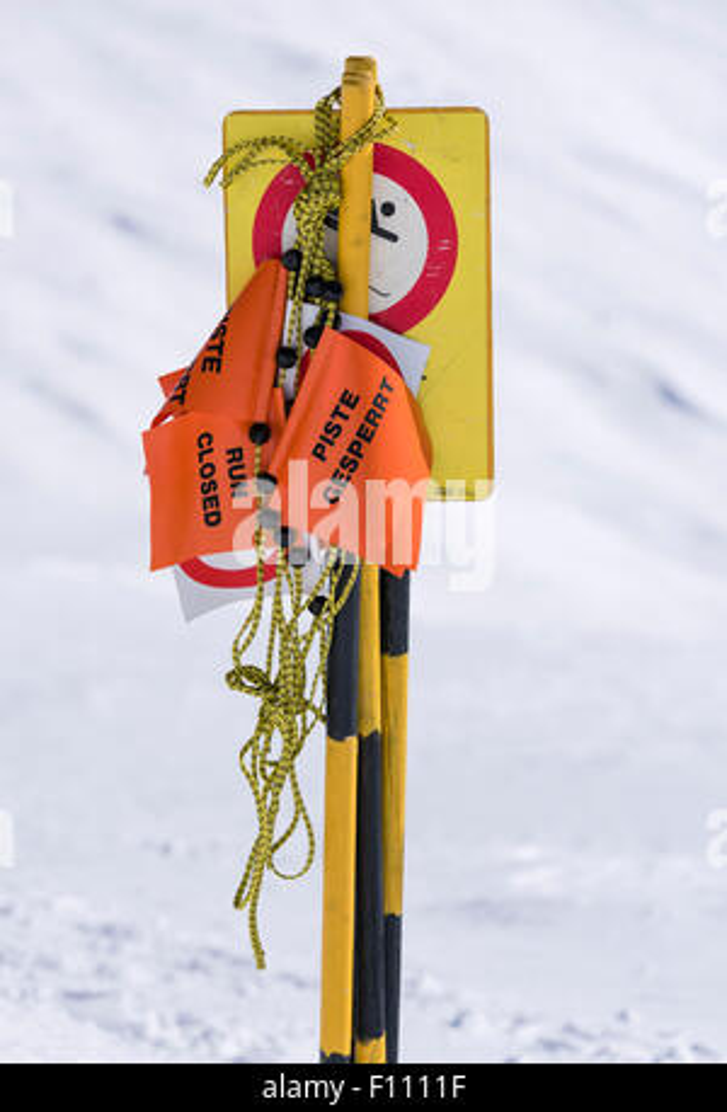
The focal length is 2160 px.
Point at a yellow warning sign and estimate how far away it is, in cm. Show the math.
Position in the image: (403, 260)
Opposite edges: (311, 115), (490, 488)
Size in pixels = √((490 − 311)² + (488 − 115)²) = 414 px
True size ≈ 57.7 cm
Distance from the camera = focal length × true size / size in pixels = 2160 × 57.7 / 414 = 301.0 cm
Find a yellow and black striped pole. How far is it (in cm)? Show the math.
Position in the image: (350, 633)
Opposite edges: (342, 1055), (357, 59)
Size in pixels = √((357 − 342)² + (1055 − 59)²) = 996 px
True size ≈ 139.4 cm
Distance from the camera = focal length × true size / size in pixels = 2160 × 139.4 / 996 = 302.3 cm
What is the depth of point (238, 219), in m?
3.04
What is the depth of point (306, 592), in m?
3.02
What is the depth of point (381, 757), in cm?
309.6
